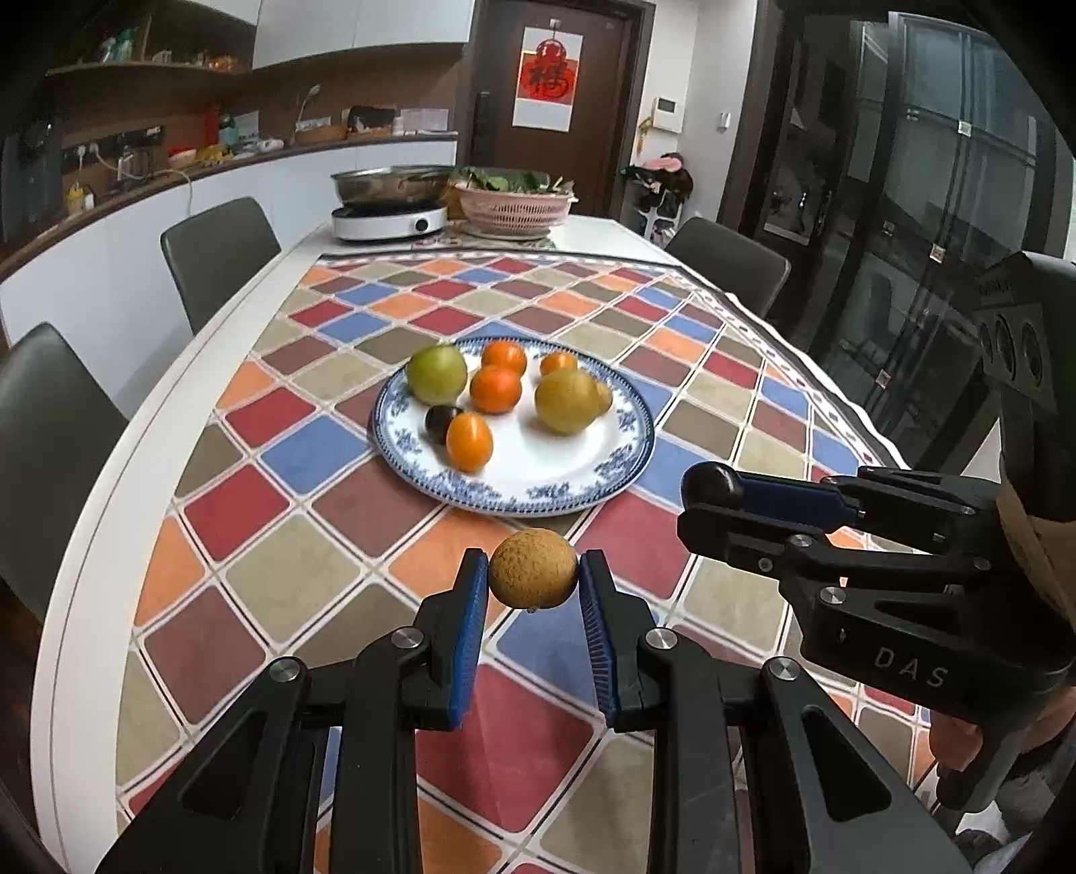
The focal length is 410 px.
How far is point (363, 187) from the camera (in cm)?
62.0
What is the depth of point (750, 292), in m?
0.698
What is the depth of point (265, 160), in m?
1.183
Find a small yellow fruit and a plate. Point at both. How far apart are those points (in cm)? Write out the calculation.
Small yellow fruit: pixel (532, 569), depth ≈ 11.2 cm
Plate: pixel (539, 471), depth ≈ 28.2 cm
Difference in the image plane ≈ 2.2 cm
Depth difference = 28.2 - 11.2 = 17.0 cm
Distance = sqrt(difference in the image plane^2 + depth difference^2) = sqrt(2.2^2 + 17.0^2) = 17.1 cm
